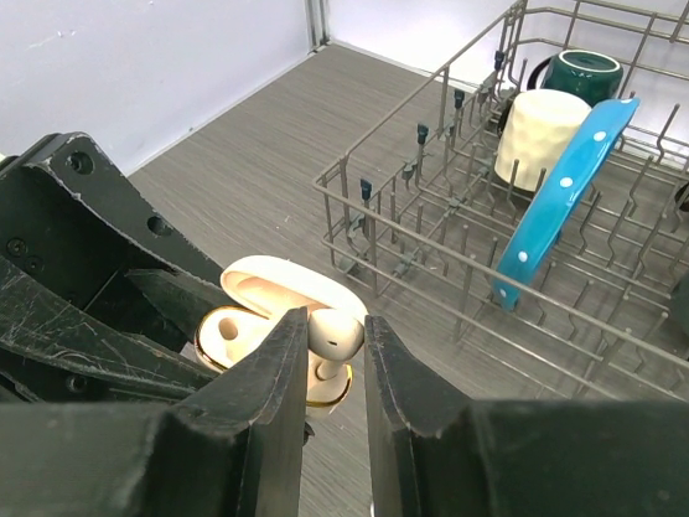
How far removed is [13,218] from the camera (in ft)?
0.508

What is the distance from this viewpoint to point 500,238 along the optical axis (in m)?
0.546

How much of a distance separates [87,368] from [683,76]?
707 millimetres

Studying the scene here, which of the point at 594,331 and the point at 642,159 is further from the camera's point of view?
the point at 642,159

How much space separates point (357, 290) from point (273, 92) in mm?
418

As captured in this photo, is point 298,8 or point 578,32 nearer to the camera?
point 578,32

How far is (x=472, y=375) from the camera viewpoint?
1.510ft

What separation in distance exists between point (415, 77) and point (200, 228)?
1.420ft

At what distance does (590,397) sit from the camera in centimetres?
43.8

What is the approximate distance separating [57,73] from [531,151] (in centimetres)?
58.3

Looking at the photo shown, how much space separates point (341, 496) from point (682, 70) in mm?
622

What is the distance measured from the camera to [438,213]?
58.3cm

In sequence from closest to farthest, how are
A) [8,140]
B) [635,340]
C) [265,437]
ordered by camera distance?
[265,437] < [635,340] < [8,140]

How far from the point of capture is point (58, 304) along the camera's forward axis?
5.73 inches

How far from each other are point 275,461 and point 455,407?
30 mm

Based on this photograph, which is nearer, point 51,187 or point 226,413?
point 226,413

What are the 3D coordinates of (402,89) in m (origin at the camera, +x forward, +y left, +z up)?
(0.770, -0.091, 0.266)

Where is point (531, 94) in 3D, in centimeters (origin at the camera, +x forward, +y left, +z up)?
(52.7, -20.2, 17.7)

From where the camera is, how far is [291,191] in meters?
0.638

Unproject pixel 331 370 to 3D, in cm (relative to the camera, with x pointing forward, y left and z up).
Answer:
(15.3, 0.4, -3.5)

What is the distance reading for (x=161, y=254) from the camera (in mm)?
172

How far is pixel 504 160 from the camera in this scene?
0.549m

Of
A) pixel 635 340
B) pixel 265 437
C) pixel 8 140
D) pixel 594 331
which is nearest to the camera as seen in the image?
pixel 265 437
